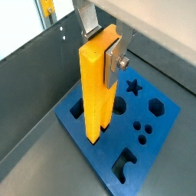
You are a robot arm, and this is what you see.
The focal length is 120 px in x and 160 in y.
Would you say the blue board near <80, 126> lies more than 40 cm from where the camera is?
No
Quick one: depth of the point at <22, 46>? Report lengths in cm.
Approximately 26.3 cm
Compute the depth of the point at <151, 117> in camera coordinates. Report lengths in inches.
Approximately 11.3 in
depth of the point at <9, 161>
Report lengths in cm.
Approximately 29.4 cm
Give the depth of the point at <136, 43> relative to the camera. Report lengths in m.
Approximately 0.444 m
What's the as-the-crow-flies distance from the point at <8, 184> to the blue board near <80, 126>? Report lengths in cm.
Approximately 19.1 cm
